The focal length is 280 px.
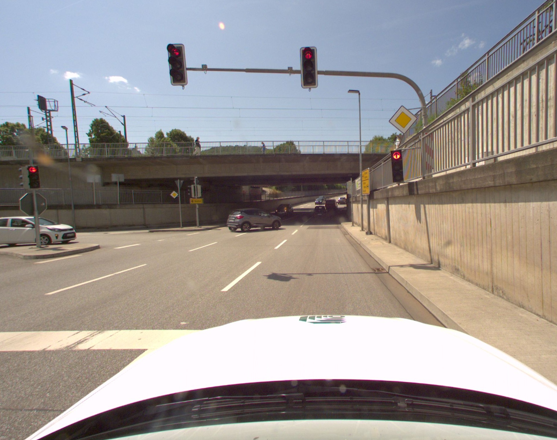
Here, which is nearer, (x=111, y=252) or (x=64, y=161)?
(x=111, y=252)

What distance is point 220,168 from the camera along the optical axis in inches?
1140

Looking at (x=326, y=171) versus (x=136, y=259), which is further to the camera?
(x=326, y=171)

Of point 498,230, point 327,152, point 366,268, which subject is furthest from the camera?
point 327,152

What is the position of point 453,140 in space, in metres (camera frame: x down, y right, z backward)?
(-1.57, 3.53, -5.14)

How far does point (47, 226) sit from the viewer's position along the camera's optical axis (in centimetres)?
1607

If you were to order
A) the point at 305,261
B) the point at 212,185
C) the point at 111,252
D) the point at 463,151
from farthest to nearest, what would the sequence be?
the point at 212,185, the point at 111,252, the point at 305,261, the point at 463,151

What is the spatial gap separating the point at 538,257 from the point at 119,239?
18.9m

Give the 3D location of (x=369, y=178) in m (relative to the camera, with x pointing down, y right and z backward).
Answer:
(-2.02, 4.45, -13.12)

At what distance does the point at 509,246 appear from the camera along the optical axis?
352 centimetres

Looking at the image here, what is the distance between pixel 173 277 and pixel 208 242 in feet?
23.6

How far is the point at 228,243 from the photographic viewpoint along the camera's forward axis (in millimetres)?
13657

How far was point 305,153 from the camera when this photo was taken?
26.2 meters

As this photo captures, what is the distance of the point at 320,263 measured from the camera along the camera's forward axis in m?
8.00

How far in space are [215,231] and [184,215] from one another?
11.0 metres

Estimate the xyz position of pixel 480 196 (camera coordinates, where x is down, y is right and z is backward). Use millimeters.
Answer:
(-366, 3297, -4152)

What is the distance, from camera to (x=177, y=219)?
3031 centimetres

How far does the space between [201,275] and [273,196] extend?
48.1m

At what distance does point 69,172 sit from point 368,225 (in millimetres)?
28062

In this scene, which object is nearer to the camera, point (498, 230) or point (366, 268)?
point (498, 230)

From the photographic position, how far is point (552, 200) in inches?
107

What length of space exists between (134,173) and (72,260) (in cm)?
2080

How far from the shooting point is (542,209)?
2887 mm
